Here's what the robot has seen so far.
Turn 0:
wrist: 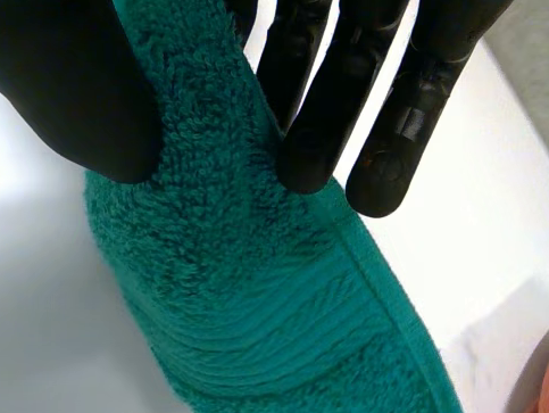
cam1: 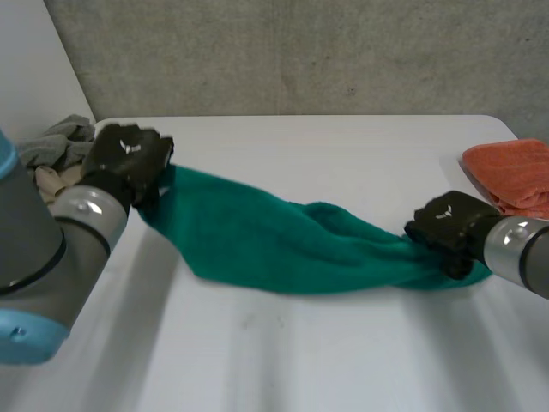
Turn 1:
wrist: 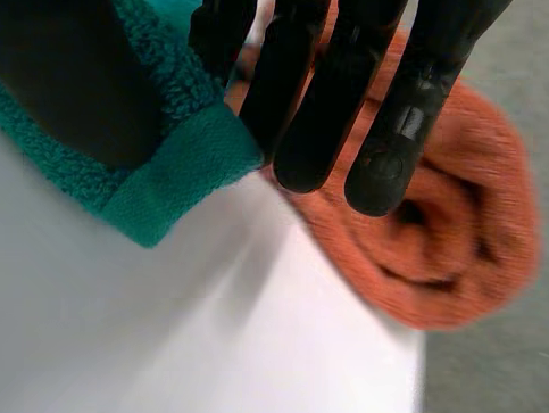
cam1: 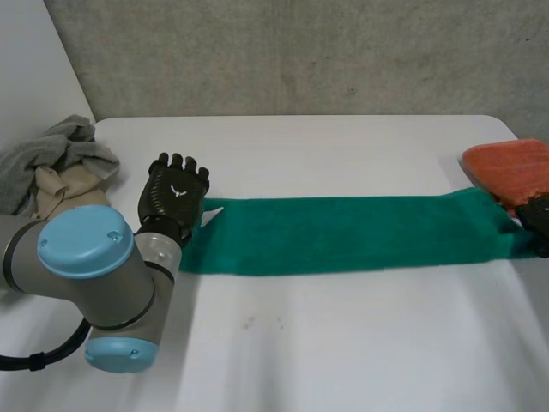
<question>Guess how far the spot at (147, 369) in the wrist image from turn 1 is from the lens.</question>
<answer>13.1 cm</answer>
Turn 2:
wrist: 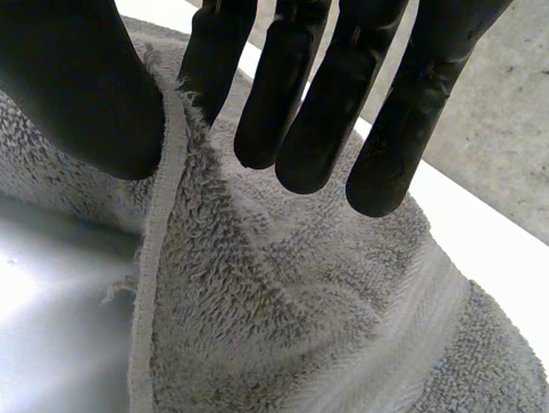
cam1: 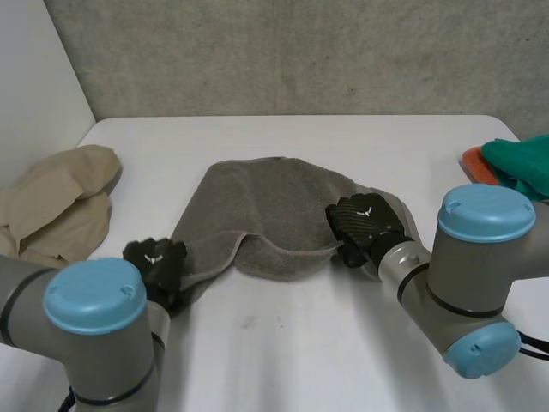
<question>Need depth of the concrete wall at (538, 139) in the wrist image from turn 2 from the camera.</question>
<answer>57.8 cm</answer>
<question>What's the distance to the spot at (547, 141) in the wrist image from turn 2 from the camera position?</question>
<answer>57.3 cm</answer>
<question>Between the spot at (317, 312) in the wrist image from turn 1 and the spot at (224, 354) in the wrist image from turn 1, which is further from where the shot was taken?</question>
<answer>The spot at (317, 312) in the wrist image from turn 1</answer>
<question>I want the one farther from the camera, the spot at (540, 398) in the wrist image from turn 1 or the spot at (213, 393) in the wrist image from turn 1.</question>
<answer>The spot at (540, 398) in the wrist image from turn 1</answer>
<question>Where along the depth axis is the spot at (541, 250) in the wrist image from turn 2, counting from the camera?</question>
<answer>55.1 cm</answer>
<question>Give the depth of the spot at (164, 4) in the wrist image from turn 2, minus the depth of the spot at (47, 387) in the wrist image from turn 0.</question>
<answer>52.1 cm</answer>
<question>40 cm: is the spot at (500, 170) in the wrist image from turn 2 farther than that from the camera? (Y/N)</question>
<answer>Y</answer>
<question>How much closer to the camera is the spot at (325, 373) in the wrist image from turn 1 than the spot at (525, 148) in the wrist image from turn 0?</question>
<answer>39.8 cm</answer>
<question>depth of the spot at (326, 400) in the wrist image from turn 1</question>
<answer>18.1 cm</answer>
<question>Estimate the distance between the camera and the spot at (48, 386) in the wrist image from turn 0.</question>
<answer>17.7 cm</answer>
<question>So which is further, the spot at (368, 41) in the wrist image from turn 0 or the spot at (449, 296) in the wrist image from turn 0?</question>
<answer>The spot at (449, 296) in the wrist image from turn 0</answer>
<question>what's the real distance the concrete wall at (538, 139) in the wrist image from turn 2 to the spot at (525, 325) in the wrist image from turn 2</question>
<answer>32.7 cm</answer>
